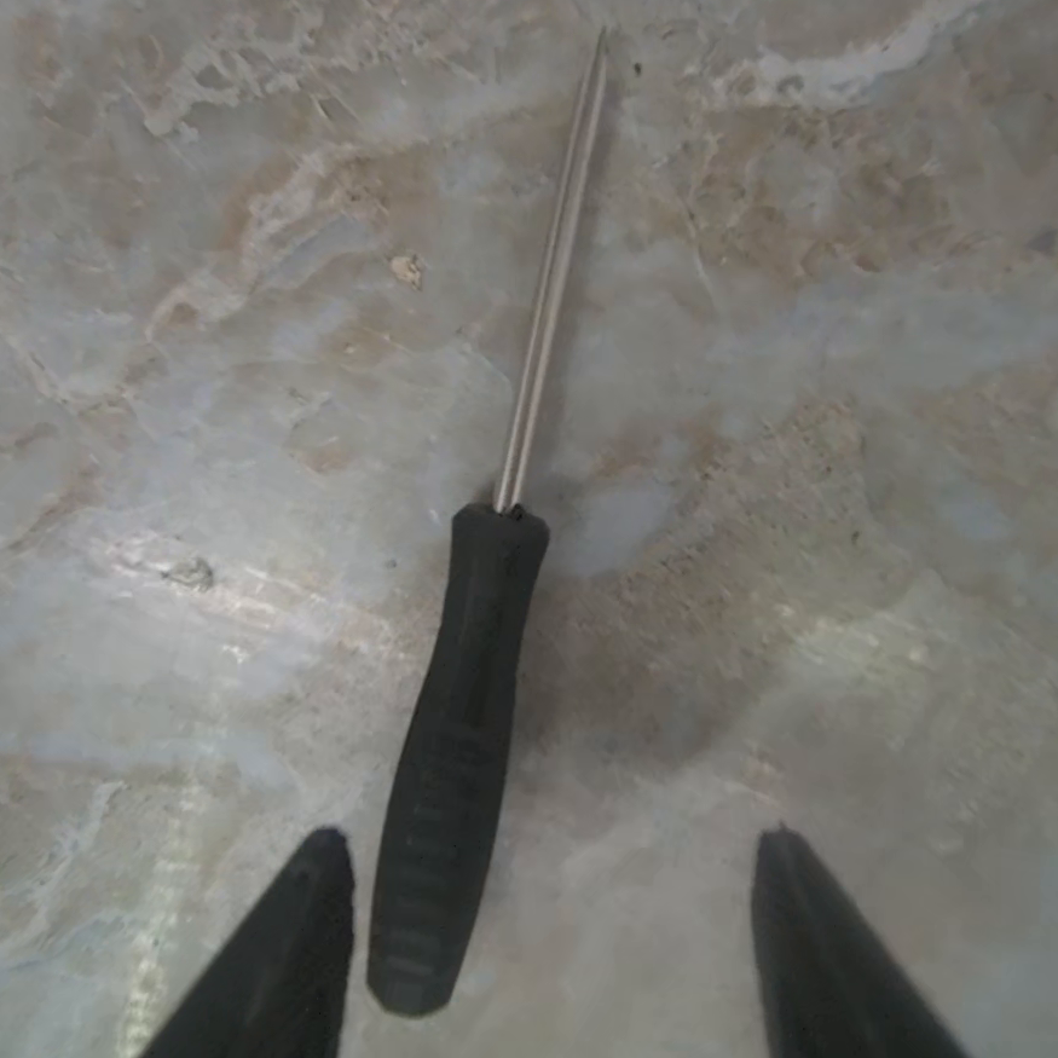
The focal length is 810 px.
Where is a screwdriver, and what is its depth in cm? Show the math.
Pixel: (440, 822)
Edge pixels: (456, 513), (549, 531)
Apparent size = sqrt((549 - 456)^2 + (531 - 513)^2) = 95 px
Real size: about 1.5 cm
Depth = focal length * real size / apparent size = 810 * 1.5 / 95 = 12.8 cm
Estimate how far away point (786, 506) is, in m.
0.130
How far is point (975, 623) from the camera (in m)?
0.130
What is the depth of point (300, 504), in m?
0.133
